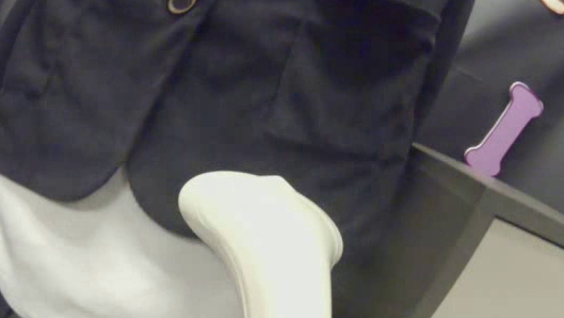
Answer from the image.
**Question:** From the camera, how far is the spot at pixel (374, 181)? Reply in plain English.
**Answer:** Looks like 26cm.

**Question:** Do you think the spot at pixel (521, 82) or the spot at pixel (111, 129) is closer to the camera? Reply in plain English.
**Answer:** The spot at pixel (111, 129) sits closer.

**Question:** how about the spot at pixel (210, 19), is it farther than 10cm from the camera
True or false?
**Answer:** True.

